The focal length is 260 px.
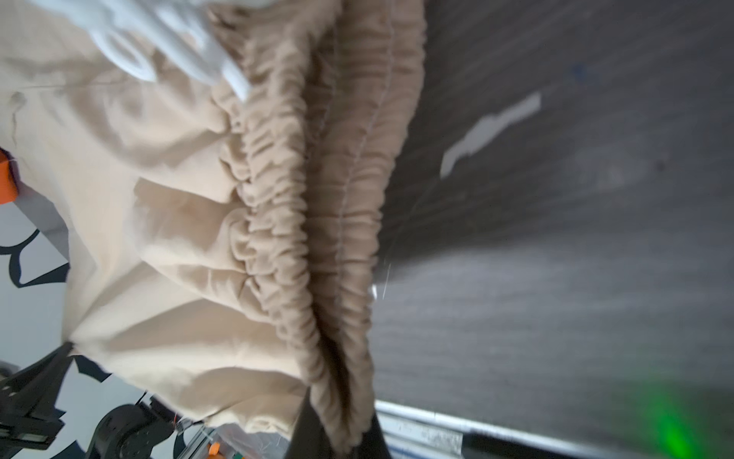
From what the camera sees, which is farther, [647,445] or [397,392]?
[397,392]

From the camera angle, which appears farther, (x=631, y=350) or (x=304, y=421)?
(x=631, y=350)

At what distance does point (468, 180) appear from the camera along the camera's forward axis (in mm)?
91

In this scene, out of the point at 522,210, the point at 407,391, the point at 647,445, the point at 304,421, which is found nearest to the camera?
the point at 304,421

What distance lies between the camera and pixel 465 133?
8.4cm

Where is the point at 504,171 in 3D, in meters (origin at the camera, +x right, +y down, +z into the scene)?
(0.050, -0.018, 0.084)

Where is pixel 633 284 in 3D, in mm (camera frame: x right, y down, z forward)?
(90, 16, 82)

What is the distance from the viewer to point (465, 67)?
76 mm

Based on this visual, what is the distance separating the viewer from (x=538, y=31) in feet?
0.21

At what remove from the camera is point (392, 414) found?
201 millimetres

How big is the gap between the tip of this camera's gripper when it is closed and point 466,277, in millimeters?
61

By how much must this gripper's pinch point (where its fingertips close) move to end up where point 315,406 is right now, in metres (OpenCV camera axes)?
(-0.008, -0.008, -0.027)

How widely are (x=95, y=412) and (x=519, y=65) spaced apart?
933 millimetres

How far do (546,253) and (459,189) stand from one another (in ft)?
0.12

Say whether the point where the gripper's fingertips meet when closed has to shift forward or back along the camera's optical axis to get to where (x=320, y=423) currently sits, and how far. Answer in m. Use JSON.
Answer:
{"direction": "back", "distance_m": 0.031}

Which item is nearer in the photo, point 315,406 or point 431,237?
point 315,406

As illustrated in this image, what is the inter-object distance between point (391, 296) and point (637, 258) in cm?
9.3

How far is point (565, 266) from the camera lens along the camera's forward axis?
0.09 meters

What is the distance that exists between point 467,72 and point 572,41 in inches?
0.94

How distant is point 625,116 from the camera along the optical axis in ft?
0.21

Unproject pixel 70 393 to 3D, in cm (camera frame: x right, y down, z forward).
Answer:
(-62.7, 33.8, 57.1)

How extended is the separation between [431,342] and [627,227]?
0.312ft

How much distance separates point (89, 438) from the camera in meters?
0.58

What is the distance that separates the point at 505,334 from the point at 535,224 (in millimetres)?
53

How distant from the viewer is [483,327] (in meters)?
0.12

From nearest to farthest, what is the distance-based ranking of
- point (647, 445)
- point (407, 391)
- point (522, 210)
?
point (522, 210), point (647, 445), point (407, 391)

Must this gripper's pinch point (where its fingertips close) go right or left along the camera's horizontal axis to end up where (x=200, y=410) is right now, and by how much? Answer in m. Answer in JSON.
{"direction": "left", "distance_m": 0.105}
